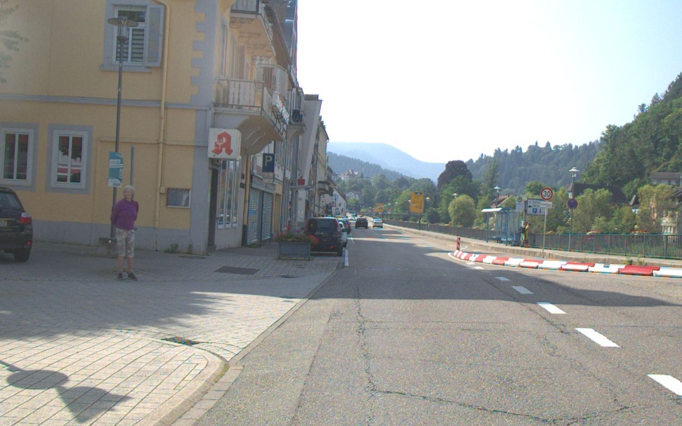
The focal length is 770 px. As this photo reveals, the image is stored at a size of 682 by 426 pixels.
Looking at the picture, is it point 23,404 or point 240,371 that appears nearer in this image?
point 23,404

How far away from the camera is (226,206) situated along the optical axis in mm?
25881

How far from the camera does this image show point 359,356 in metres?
8.26

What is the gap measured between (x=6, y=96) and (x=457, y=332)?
17818mm

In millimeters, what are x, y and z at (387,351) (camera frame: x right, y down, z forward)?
(509, 1456, 8545)

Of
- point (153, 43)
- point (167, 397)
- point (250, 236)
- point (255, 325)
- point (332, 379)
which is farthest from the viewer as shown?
point (250, 236)

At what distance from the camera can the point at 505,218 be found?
191ft

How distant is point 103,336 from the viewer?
926 centimetres

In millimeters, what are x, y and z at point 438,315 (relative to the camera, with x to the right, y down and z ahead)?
(1444, 1447, 11349)

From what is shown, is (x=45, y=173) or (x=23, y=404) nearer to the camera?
(x=23, y=404)

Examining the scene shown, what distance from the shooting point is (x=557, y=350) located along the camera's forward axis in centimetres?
862

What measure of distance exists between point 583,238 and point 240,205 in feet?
63.1

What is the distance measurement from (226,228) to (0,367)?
19.2 metres

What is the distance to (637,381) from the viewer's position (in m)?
7.06

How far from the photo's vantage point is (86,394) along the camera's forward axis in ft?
20.6

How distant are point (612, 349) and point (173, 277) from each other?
1007cm

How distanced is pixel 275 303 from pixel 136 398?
22.1 feet

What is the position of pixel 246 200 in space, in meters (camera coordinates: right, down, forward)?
(-3.73, -0.48, 30.89)

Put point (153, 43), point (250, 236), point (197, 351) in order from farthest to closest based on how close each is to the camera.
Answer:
point (250, 236), point (153, 43), point (197, 351)

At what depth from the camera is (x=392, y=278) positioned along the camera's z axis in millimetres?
17935

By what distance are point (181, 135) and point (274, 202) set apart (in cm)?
2225

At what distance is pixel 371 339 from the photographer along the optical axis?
9262 mm
